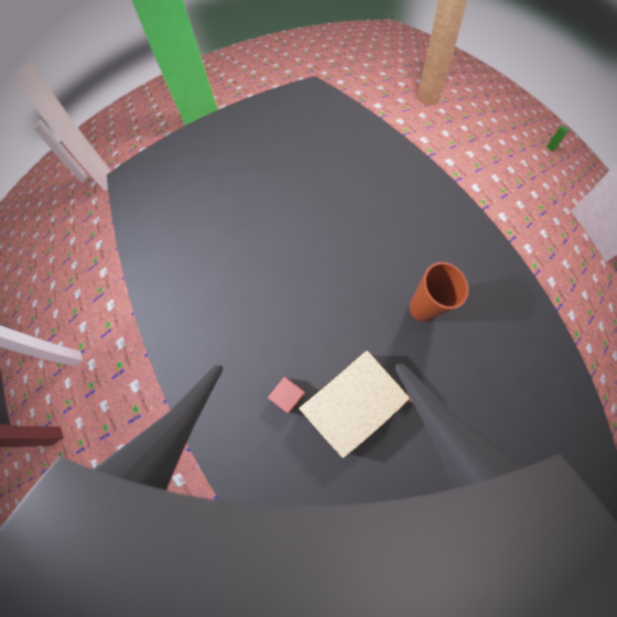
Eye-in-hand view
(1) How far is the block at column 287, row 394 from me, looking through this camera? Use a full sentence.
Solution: From the lens, the block at column 287, row 394 is about 0.424 meters away.
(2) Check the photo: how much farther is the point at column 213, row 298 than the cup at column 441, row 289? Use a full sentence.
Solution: The front-to-back separation from the cup at column 441, row 289 back to the point at column 213, row 298 is 0.067 meters.
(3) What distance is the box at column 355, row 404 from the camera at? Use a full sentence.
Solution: Seen from the camera, the box at column 355, row 404 lies at a depth of 0.394 meters.
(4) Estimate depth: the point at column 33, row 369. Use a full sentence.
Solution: The point at column 33, row 369 appears at a camera distance of 1.339 meters.
